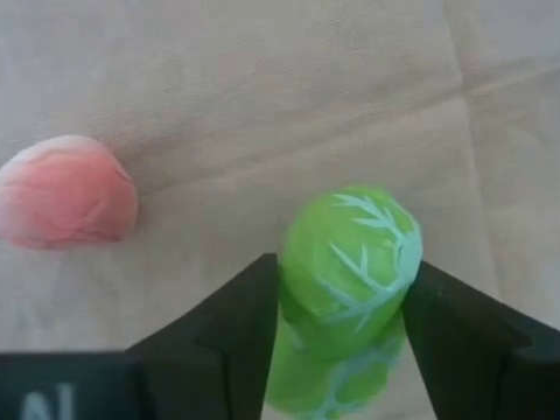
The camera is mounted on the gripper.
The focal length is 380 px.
6.6cm — is the pink fruit seen at (61, 191) closer than that to the camera?
A) Yes
B) No
B

Roughly how far is the green leafy vegetable seen at (348, 274) from the pink fruit seen at (61, 191) in the actual scene?
A) 3.6cm
B) 7.0cm
B

Now find how far the surface at (455, 326) is from the surface at (41, 155).
A) 21.6cm
B) 46.3cm
C) 10.0cm
D) 4.7cm
C

